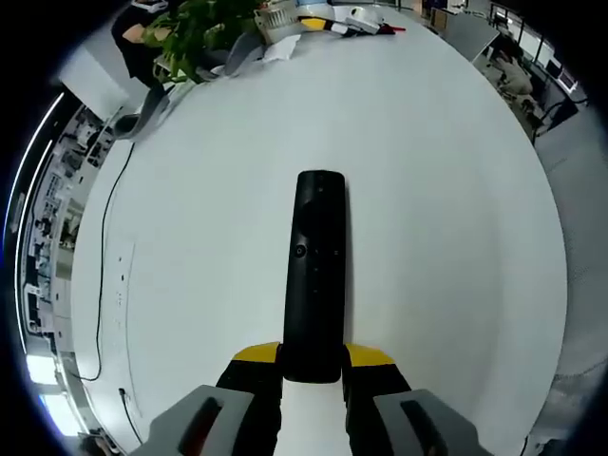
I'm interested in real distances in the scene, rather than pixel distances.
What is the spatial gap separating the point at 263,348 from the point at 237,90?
1.171 feet

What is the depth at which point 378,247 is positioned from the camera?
5.69 inches

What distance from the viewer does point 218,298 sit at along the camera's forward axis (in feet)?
0.514

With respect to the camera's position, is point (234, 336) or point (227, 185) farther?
point (227, 185)

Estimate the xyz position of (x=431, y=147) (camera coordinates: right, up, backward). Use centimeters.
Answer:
(11.7, 9.4, -15.8)

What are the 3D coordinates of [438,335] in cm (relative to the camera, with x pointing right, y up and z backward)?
(9.4, -7.0, -11.9)

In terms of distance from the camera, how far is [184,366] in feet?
0.478

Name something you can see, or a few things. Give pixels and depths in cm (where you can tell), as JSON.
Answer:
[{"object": "black cable", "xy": [103, 238]}, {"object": "white table", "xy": [446, 218], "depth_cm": 13.9}, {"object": "long black remote control", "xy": [315, 275], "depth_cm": 11.6}]

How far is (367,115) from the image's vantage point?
0.180 metres

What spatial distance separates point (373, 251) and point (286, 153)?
124 mm

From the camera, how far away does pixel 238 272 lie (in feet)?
0.523

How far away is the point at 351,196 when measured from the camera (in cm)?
15.9

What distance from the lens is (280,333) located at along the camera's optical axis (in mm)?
141

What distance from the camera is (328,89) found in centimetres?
20.3

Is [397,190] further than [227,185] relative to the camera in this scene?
No

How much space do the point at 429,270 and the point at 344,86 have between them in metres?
0.238

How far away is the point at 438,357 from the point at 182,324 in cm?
23.1

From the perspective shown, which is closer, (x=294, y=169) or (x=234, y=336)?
(x=234, y=336)
